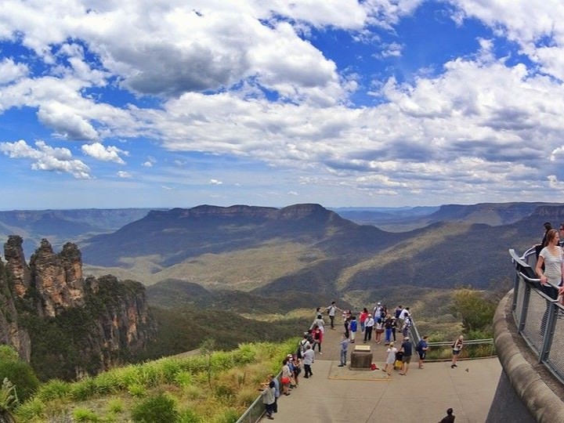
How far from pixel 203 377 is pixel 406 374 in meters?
8.37

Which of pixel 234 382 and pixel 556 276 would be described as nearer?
pixel 556 276

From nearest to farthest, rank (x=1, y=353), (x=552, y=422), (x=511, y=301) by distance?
(x=552, y=422) < (x=511, y=301) < (x=1, y=353)

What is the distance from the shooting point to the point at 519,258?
886 cm

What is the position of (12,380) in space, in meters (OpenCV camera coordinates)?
(-11.46, 7.19, 20.16)

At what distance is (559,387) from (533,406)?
0.52m

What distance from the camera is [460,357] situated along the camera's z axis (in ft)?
66.8

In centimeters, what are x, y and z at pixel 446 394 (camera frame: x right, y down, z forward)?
(564, 626, 1621)

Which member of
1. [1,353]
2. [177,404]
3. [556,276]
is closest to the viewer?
[556,276]

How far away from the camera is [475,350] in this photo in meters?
20.9

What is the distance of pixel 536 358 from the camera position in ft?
23.8

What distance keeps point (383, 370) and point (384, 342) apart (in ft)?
13.9

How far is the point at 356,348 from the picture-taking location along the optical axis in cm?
1992

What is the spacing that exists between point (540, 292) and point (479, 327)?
2724 cm

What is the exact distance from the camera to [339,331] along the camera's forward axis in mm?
26112

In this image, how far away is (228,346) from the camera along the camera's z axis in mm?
79243

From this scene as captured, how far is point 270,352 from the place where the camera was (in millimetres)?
23656

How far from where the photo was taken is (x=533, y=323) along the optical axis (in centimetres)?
791

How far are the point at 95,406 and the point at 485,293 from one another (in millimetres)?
60154

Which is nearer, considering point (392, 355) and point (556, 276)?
point (556, 276)

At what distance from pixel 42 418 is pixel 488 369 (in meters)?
16.5

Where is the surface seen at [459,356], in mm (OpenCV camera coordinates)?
(7633, 6218, 20382)

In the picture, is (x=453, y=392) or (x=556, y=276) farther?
(x=453, y=392)
